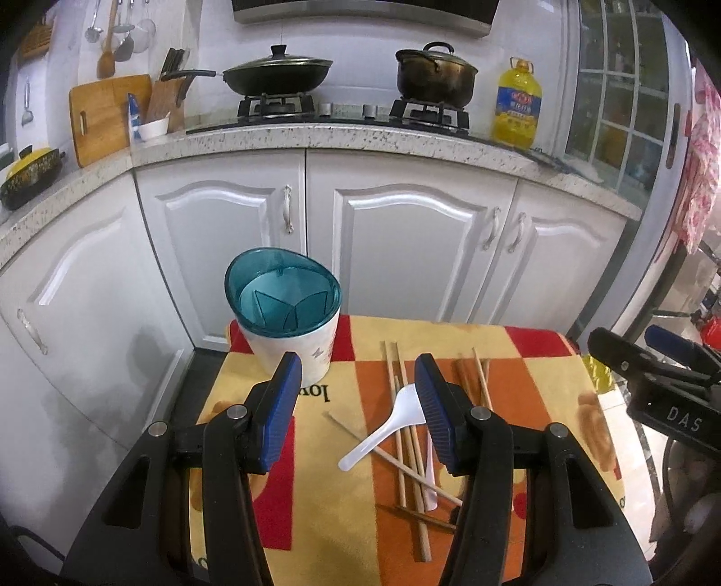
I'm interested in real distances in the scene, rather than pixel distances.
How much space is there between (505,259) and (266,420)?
0.684m

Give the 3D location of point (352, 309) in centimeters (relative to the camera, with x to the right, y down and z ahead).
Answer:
(-1.0, 3.8, 73.8)

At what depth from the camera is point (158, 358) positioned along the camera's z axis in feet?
2.188

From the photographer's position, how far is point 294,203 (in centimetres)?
54.7

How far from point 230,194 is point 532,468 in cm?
63.9

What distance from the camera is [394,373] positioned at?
0.358 meters

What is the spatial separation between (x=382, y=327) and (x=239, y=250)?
41.3 centimetres

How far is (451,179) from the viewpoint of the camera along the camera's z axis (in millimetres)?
502

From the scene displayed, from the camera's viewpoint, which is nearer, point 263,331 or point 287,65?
point 263,331

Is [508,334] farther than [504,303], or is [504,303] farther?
[504,303]

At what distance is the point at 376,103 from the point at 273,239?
692mm

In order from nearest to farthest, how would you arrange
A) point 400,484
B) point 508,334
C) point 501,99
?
point 400,484 → point 508,334 → point 501,99

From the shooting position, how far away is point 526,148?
2.587 feet

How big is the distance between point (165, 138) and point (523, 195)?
2.913 feet

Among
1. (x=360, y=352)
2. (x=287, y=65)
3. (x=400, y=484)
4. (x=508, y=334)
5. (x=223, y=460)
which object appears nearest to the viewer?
(x=223, y=460)

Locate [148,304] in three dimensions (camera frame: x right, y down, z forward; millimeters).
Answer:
(-582, 26, 618)

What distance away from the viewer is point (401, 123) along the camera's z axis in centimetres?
52.1

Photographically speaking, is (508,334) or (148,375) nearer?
(508,334)

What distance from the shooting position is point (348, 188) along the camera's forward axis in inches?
20.83

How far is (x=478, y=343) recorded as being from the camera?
0.405 meters

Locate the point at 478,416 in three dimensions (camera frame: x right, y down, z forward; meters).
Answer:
(0.038, 0.038, 0.075)

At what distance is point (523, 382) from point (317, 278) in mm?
332

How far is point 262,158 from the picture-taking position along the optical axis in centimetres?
48.2
